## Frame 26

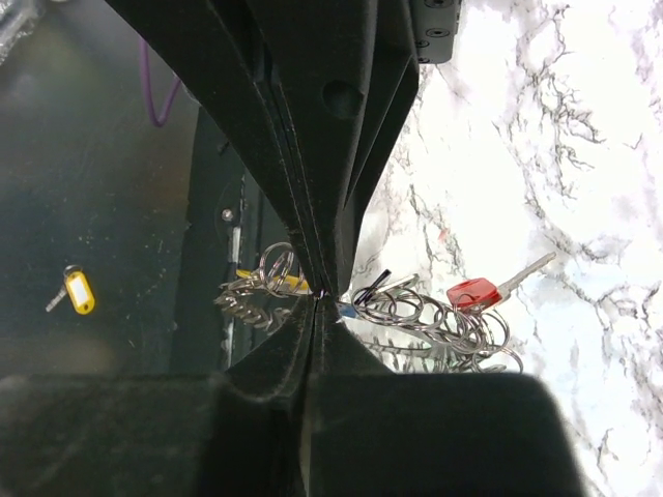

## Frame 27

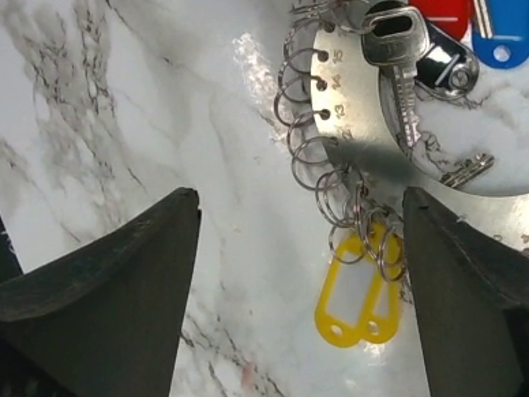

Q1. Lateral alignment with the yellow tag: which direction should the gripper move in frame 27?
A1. right

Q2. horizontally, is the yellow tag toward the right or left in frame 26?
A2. left

